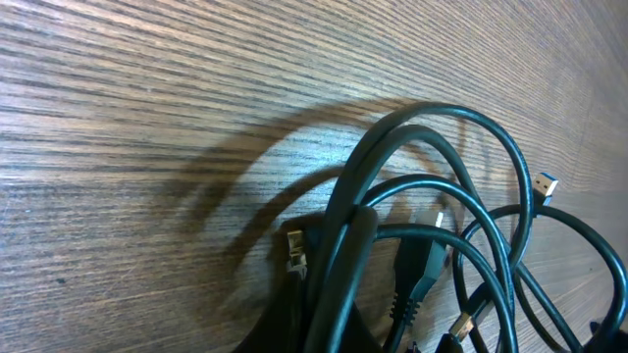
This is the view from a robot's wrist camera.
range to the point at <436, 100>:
15 centimeters
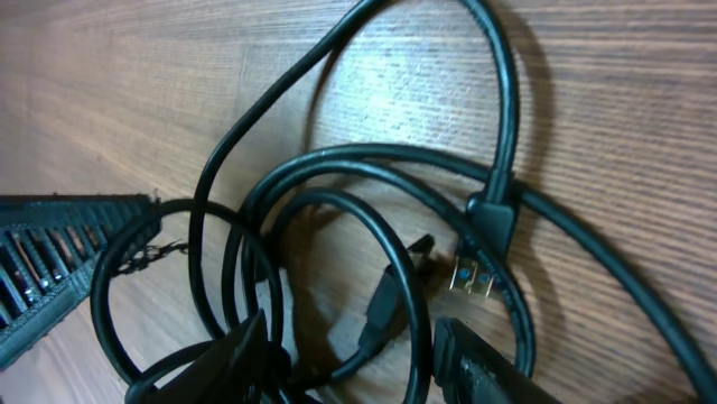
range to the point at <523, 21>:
11 centimeters
